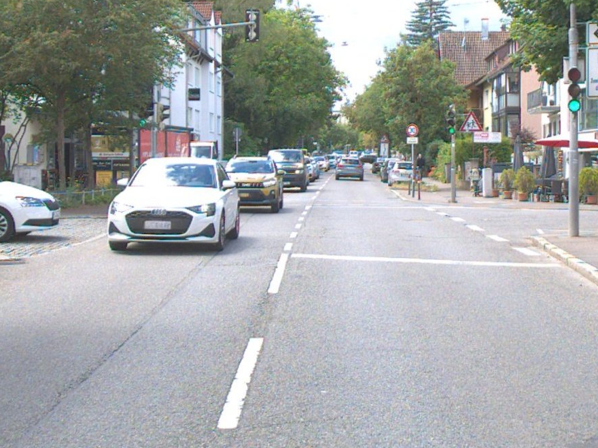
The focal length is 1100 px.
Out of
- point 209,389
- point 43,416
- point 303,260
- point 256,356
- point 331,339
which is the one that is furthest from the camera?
point 303,260

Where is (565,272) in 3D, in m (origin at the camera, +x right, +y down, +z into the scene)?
(3.83, 0.67, 15.62)

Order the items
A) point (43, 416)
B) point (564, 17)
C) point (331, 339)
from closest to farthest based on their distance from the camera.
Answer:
1. point (43, 416)
2. point (331, 339)
3. point (564, 17)

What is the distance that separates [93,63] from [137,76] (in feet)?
6.34

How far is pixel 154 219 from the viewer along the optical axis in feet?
57.0

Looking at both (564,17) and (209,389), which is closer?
(209,389)

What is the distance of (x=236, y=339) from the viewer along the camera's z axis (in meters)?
9.33

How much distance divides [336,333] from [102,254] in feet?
27.1

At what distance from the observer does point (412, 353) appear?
890 centimetres

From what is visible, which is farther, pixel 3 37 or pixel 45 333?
pixel 3 37

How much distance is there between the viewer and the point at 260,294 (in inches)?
481

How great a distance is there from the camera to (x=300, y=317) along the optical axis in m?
10.7

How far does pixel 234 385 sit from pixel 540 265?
10120 mm

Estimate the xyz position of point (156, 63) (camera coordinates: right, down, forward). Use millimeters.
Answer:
(-4157, -4487, 32199)

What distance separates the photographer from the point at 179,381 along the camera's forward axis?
7706 millimetres

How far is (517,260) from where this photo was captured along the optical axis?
57.0 feet

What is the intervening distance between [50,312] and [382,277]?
16.0 ft

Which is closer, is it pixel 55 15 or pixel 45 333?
pixel 45 333

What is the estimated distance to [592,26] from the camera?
20438 mm

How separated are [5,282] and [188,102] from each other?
176ft

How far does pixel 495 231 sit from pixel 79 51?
11.5 meters

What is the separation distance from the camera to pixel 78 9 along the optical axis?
28.5 m

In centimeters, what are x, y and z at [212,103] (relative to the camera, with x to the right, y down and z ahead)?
(-589, -782, 7477)
